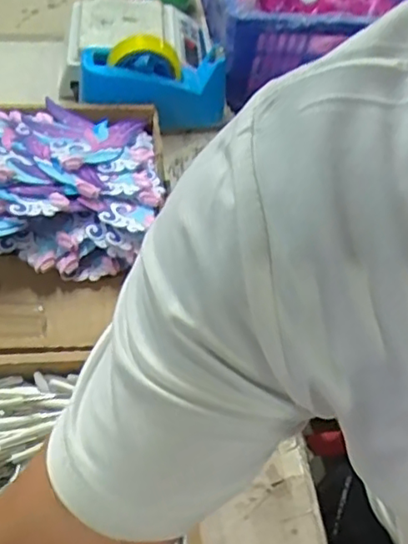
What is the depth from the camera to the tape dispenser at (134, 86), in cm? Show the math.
Opposite edges: (78, 87), (225, 93)
True size parallel to the image plane ≈ 20.5 cm
Size in the image = √((225 − 78)² + (93 − 87)²) = 147 px
Focal length ≈ 610 px
Depth = focal length × true size ÷ size in the image = 610 × 20.5 ÷ 147 = 85.1 cm
